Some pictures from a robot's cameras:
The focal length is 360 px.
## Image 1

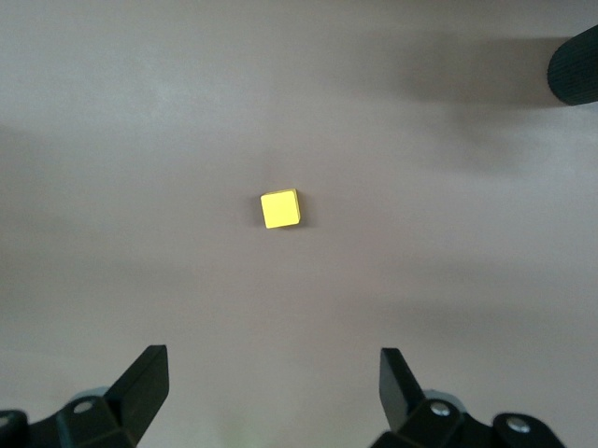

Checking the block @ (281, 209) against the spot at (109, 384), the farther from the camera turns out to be the spot at (109, 384).
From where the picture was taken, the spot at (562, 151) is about 21.3 inches away.
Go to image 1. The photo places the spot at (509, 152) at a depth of 21.5 inches.
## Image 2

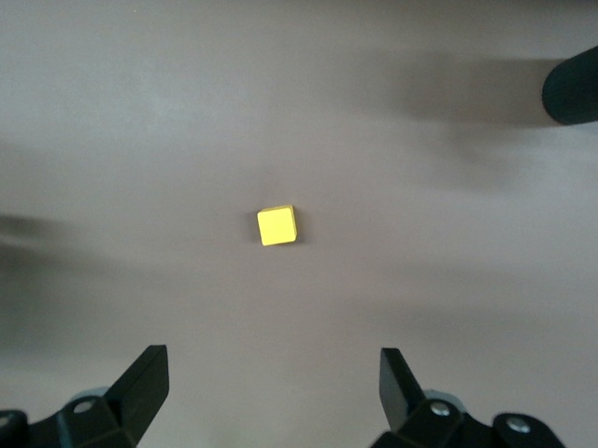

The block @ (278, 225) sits 20.7 inches from the camera.
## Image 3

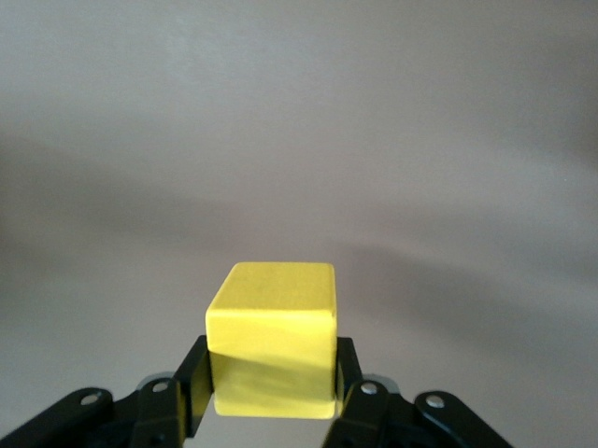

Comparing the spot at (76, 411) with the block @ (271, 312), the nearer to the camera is the spot at (76, 411).
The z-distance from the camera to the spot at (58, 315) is 17.7 inches.
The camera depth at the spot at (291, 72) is 13.2 inches.
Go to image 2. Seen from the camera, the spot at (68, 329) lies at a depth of 24.4 inches.
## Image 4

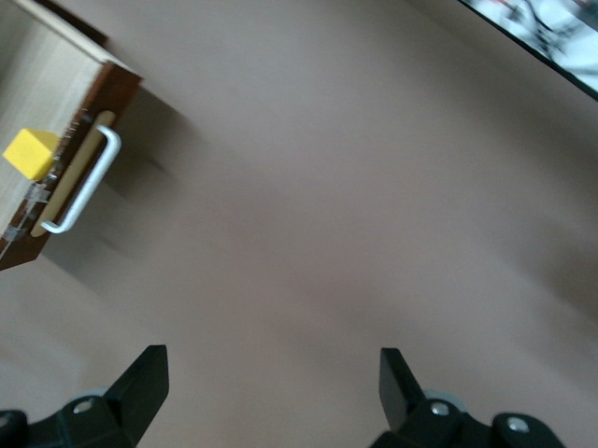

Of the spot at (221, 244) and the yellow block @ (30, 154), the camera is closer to the yellow block @ (30, 154).
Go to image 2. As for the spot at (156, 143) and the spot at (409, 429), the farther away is the spot at (156, 143).
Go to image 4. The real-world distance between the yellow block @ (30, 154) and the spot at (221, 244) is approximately 11.6 inches.
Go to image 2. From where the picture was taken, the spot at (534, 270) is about 22.5 inches away.
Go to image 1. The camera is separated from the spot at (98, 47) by 21.7 inches.
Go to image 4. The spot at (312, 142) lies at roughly 23.2 inches from the camera.
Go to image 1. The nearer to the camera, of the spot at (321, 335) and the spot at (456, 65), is the spot at (456, 65).
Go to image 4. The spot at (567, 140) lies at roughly 21.6 inches from the camera.
